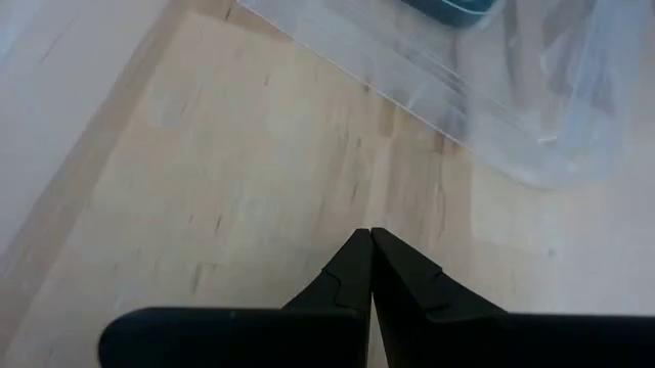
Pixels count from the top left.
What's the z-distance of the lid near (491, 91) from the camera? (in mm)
156

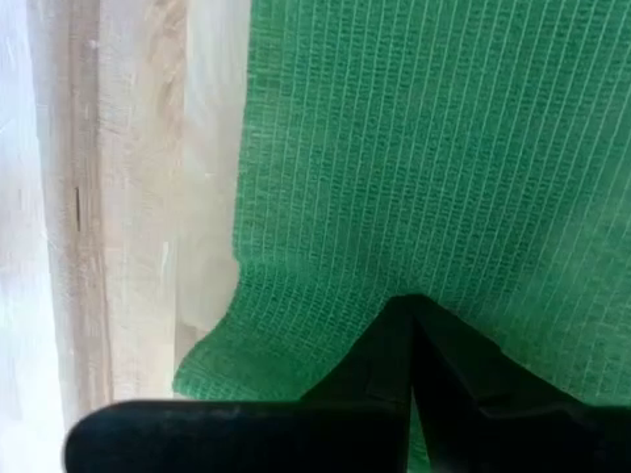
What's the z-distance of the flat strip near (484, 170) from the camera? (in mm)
92

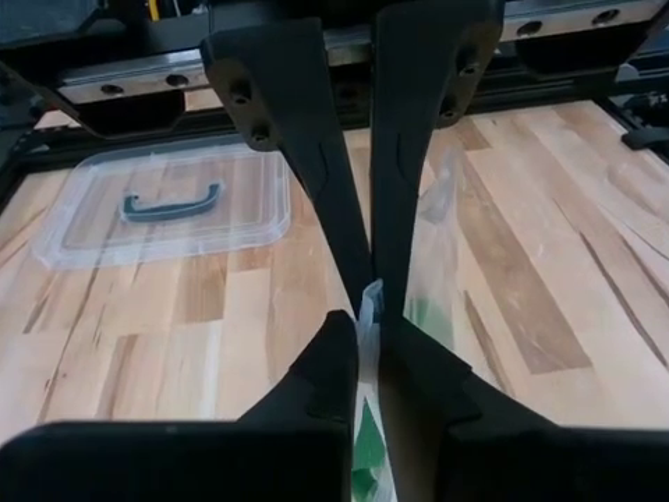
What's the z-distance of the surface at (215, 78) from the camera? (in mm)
115

